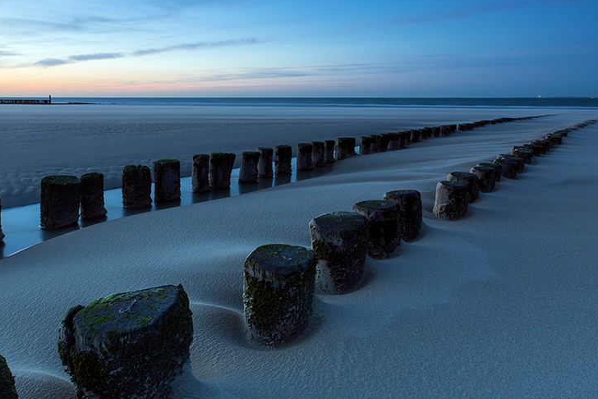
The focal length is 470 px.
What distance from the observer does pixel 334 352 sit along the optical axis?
2.51 metres

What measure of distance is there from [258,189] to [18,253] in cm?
520

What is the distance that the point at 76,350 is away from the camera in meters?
1.79

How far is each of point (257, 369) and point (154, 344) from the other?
29.7 inches

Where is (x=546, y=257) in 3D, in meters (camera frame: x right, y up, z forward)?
(2.07, -0.49, 3.95)

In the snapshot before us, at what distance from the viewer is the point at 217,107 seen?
2284 inches

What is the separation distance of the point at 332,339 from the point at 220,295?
41.9 inches

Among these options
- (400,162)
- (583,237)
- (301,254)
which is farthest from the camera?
(400,162)

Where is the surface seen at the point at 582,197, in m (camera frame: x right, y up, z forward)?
(3.79, 0.02, 6.34)

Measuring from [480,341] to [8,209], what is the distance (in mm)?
7520

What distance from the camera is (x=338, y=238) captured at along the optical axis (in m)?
3.12

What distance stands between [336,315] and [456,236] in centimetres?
210

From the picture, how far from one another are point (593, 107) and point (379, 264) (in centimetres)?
7821

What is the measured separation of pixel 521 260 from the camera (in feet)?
12.7

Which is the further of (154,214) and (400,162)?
(400,162)

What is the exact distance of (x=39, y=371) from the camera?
2.45m

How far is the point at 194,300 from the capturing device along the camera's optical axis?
327cm

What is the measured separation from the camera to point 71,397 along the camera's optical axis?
2191mm

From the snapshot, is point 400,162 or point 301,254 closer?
point 301,254

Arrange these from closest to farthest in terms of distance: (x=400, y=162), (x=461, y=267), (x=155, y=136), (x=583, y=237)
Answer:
(x=461, y=267) < (x=583, y=237) < (x=400, y=162) < (x=155, y=136)

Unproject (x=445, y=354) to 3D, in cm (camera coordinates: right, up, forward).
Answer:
(78, -83, 250)

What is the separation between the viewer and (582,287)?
3.32 m

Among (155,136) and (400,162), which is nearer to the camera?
(400,162)
